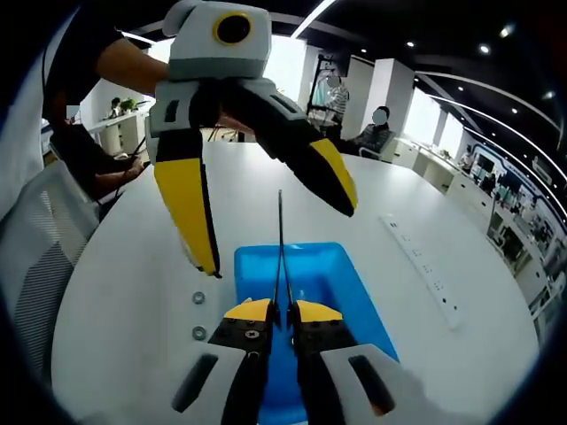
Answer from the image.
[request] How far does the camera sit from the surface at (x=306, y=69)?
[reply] 312.6 cm.
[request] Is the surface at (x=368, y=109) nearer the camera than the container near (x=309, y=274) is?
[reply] No.
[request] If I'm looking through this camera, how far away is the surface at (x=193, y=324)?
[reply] 15.3 cm.
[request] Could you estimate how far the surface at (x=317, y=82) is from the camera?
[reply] 149.6 cm.
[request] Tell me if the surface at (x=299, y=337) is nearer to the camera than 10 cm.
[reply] Yes.
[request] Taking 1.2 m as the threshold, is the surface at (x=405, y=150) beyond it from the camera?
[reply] Yes.
